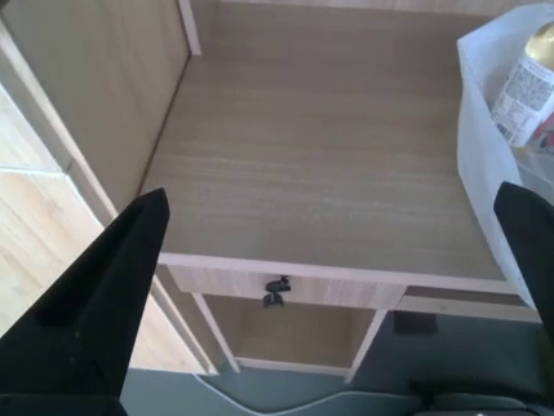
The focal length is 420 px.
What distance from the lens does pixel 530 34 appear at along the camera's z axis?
0.484 metres

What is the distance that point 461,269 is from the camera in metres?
0.423

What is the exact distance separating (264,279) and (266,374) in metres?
0.661

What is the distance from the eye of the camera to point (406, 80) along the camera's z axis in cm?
58.8

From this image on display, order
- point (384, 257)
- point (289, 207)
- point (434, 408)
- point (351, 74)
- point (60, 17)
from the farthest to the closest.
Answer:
point (434, 408), point (351, 74), point (289, 207), point (384, 257), point (60, 17)

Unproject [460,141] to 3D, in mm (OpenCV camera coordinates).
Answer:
(206, -74, 467)

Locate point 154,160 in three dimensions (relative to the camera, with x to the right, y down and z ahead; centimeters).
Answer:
(-14.6, -5.6, 51.0)

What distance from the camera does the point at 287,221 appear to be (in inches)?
18.04

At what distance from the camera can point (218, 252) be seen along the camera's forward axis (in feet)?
1.435

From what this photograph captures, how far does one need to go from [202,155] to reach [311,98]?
0.169m

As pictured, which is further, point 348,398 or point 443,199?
point 348,398

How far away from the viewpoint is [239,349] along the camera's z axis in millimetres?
962

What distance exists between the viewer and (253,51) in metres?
0.627

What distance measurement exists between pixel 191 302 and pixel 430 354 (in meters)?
0.680

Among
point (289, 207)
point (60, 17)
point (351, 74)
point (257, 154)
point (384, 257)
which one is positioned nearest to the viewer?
point (60, 17)

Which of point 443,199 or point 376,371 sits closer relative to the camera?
point 443,199

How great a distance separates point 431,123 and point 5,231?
0.519 metres

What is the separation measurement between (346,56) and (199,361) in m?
0.671

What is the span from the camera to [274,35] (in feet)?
2.123

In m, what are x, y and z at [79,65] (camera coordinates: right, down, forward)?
(-0.163, -0.118, 0.356)

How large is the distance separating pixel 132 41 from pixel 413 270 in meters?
0.374

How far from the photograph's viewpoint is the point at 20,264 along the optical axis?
1.764 feet

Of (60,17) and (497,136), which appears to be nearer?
(60,17)
